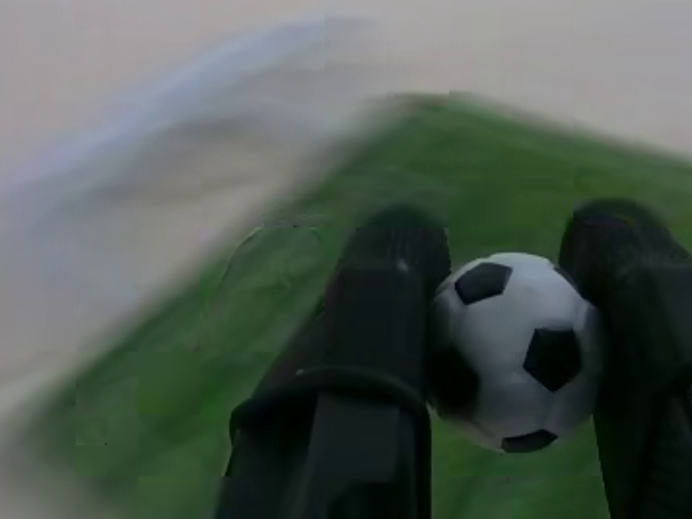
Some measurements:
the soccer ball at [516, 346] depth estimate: 7.6 cm
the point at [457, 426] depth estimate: 8.2 cm
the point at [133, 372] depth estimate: 22.0 cm
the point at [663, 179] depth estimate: 24.2 cm
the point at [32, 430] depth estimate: 21.1 cm
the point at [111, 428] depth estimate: 20.7 cm
